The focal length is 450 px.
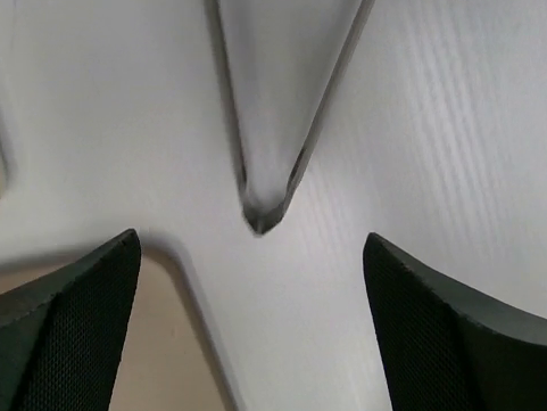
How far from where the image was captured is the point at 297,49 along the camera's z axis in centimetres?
20.9

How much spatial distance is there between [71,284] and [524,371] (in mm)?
89

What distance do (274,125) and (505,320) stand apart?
161 mm

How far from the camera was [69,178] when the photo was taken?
251mm

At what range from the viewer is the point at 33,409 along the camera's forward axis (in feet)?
0.270

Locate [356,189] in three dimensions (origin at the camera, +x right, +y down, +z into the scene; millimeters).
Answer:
(43, -8, 234)

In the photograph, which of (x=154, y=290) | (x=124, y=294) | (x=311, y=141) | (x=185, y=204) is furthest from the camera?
(x=154, y=290)

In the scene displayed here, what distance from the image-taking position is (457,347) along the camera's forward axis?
0.086 m

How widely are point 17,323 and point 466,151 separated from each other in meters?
0.206

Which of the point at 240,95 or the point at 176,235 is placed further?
the point at 176,235

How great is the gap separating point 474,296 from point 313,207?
147 millimetres

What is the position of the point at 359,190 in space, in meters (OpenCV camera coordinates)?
(0.045, -0.008, 0.234)

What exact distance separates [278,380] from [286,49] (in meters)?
0.205

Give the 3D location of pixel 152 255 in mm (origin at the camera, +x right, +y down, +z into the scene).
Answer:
(-72, 30, 263)

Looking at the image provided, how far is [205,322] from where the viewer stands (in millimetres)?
280

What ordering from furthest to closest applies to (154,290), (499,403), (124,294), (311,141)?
(154,290) > (311,141) > (124,294) > (499,403)

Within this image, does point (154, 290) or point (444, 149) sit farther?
point (154, 290)

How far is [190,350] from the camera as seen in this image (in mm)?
290

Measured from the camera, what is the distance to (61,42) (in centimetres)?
22.1

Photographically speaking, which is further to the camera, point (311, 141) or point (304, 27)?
point (311, 141)

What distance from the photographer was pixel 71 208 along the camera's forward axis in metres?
0.259

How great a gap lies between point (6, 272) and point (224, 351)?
0.496ft

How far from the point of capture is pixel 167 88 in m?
0.224
